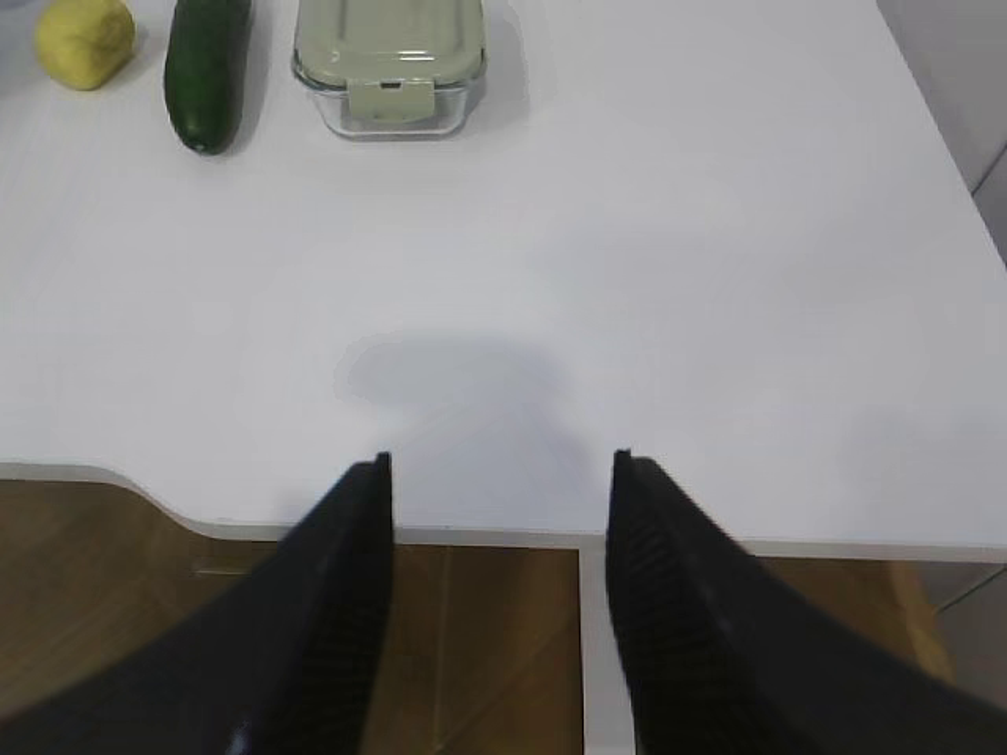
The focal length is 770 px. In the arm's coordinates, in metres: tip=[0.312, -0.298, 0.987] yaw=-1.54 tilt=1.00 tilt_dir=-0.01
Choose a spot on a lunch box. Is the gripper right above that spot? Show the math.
Lunch box: at (389, 65)
Going straight down, the gripper lands at: (458, 709)
Error right in the picture ≈ -0.041 m
Error up in the picture ≈ 0.309 m
Picture right, in the arm's axes = (cos(yaw), sin(yaw)) = (cos(-1.54), sin(-1.54)) = (0.031, -1.000)
Picture up, in the arm's axes = (-sin(yaw), cos(yaw)) = (1.000, 0.031)
Move = error right × picture right + error up × picture up = -0.041 × (0.031, -1.000) + 0.309 × (1.000, 0.031) = (0.308, 0.051) m
Goal = tip + move = (0.312, -0.298) + (0.308, 0.051) = (0.620, -0.247) m
Length of the move = √(0.308² + 0.051²) = 0.312 m
Lined up (within 0.02 m)? 0.312 ≥ 0.02, so no
